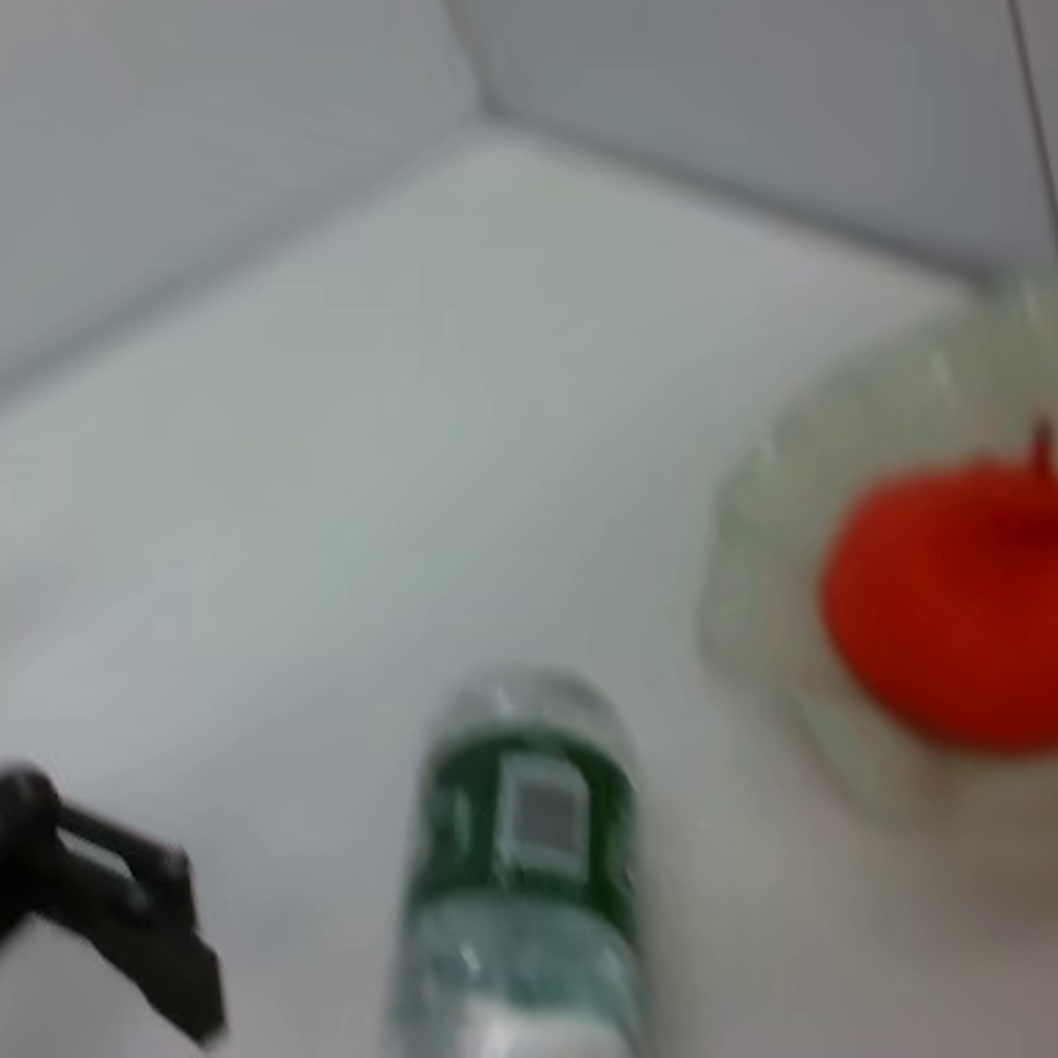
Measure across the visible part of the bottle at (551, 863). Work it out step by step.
True size: about 5.5 cm
Endpoints: (411, 863), (635, 863)
Size in the image = 635 - 411 = 224 px
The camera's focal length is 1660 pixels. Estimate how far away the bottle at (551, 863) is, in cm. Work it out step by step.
Depth = focal length * true size / size in the image = 1660 * 5.5 / 224 = 40.8 cm
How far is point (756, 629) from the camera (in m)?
0.452
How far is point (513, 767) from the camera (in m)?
0.422
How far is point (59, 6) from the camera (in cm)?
81.1
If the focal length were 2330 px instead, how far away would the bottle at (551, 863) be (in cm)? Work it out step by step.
Depth = focal length * true size / size in the image = 2330 * 5.5 / 224 = 57.2 cm
